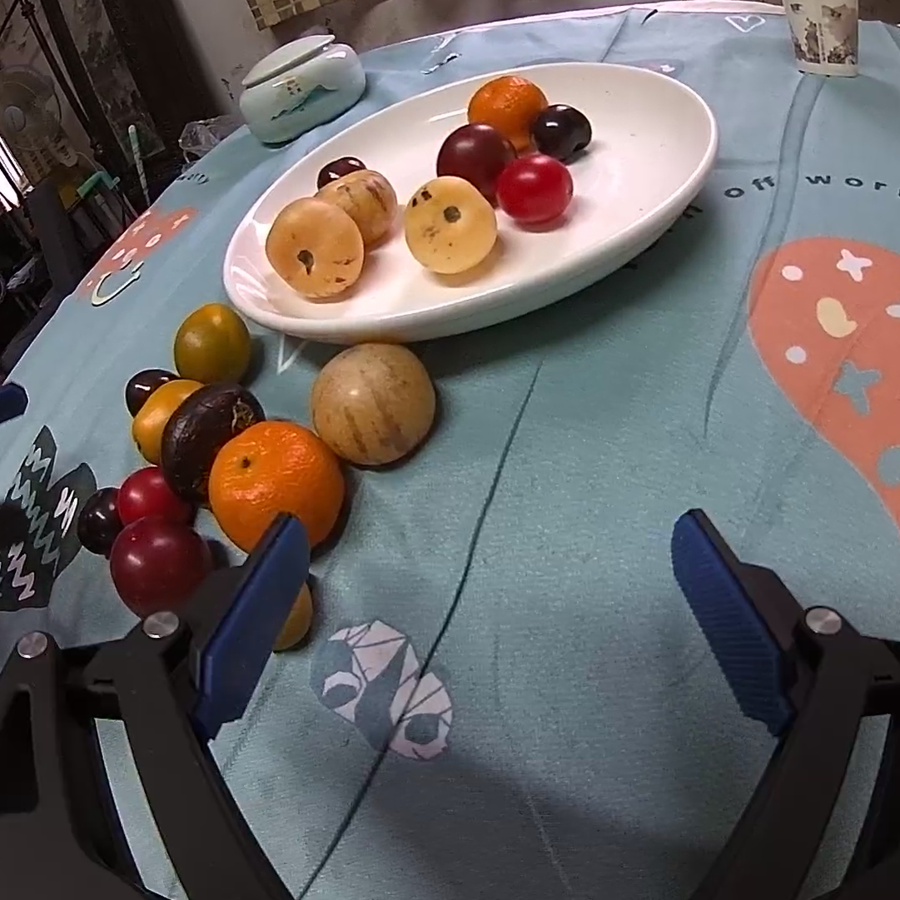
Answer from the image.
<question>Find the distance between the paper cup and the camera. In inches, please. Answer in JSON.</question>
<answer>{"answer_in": 10.0}</answer>
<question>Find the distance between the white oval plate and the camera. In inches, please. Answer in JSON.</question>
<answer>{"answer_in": 8.7}</answer>
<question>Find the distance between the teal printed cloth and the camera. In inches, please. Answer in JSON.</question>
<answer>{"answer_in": 7.2}</answer>
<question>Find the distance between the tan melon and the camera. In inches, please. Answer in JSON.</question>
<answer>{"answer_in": 5.9}</answer>
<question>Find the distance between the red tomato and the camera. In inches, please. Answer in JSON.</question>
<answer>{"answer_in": 7.9}</answer>
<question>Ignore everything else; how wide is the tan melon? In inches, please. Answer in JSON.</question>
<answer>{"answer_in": 1.6}</answer>
